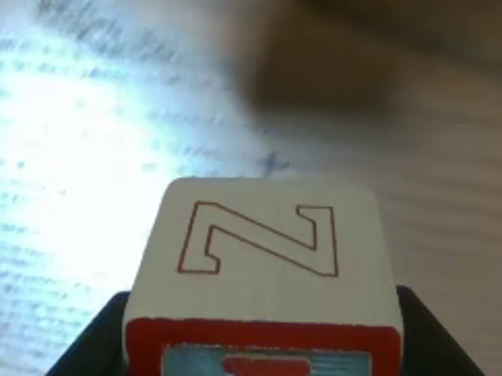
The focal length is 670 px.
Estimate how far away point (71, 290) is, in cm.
14.6
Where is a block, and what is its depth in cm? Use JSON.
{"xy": [263, 319], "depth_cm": 7.4}
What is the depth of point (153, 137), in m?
0.131
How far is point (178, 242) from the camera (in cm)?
8.7
